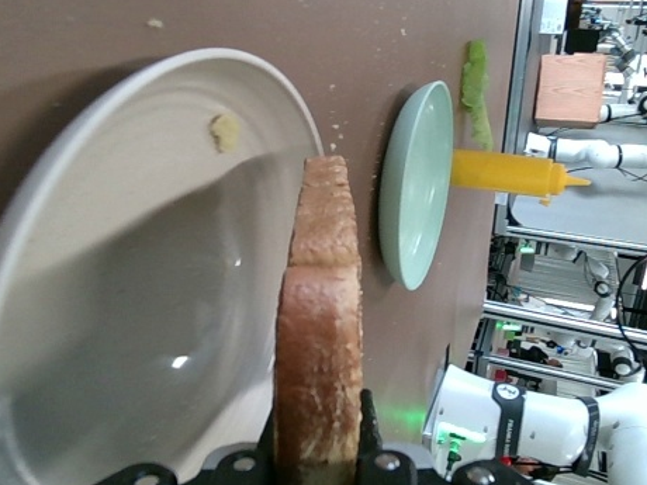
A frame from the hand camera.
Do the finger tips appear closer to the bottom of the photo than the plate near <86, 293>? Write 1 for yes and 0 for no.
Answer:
1
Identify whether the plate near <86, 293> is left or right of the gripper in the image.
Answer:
left
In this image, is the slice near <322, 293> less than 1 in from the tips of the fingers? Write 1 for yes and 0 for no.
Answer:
0
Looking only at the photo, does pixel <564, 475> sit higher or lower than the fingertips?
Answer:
lower
